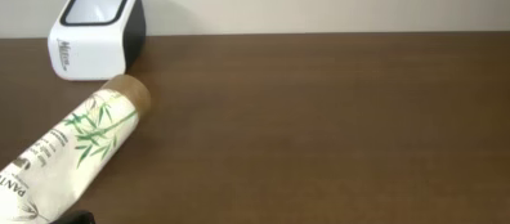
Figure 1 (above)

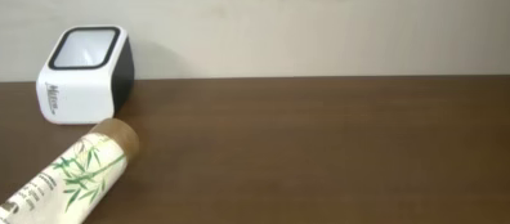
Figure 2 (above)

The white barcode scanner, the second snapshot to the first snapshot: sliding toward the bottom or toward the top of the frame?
toward the top
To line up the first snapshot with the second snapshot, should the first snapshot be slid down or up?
down
